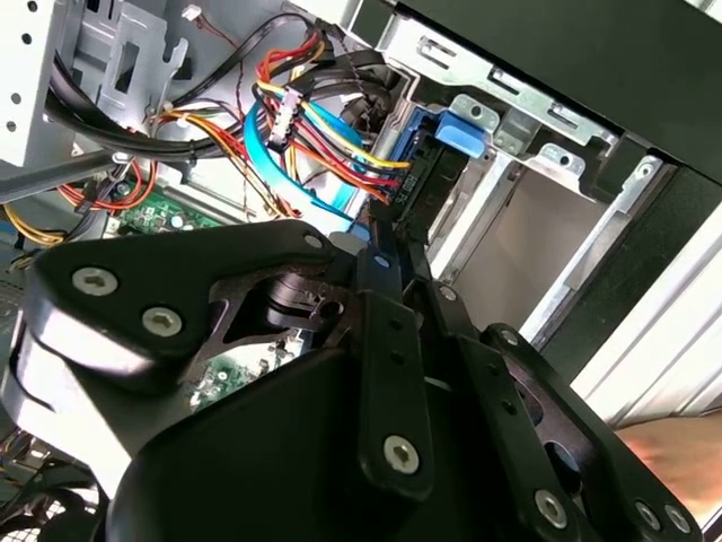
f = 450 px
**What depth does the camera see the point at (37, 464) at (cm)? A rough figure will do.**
36 cm

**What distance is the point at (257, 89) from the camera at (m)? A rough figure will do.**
0.16 m

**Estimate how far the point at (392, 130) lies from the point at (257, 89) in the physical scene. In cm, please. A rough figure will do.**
5 cm

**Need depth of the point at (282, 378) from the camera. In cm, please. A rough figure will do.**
8 cm

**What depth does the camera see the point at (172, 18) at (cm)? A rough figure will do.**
28 cm

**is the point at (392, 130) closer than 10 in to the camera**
yes

